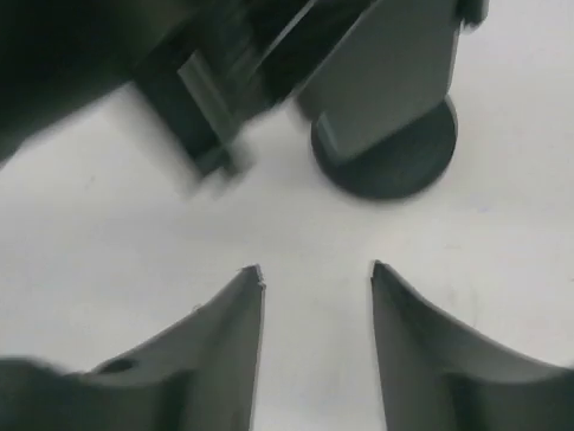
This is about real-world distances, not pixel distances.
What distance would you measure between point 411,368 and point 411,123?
295 millimetres

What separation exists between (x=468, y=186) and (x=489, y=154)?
3.1cm

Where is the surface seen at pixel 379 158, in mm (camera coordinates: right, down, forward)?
(69, -43, 343)

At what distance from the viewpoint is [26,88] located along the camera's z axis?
0.086 metres

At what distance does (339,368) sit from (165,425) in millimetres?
282

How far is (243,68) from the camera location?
4.44 inches

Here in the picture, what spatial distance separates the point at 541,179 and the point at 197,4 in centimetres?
31.9

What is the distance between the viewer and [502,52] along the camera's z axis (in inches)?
14.44

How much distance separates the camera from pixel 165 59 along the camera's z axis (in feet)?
0.300

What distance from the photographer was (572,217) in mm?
319

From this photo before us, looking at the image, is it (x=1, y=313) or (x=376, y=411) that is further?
(x=1, y=313)

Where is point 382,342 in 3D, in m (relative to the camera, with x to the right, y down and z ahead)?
(0.024, 0.032, 0.115)

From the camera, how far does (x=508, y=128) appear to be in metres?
0.347

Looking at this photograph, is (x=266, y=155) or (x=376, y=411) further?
(x=266, y=155)

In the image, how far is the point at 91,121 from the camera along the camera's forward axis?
16.55 inches

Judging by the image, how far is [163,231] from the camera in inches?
14.82

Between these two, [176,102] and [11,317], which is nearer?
[176,102]

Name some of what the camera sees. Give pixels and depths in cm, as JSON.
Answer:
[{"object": "black phone stand", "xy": [395, 149], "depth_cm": 34.2}]
